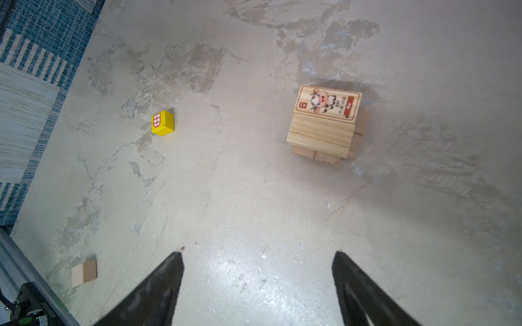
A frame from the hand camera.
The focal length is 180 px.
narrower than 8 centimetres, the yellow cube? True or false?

True.

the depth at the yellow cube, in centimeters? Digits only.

29.3

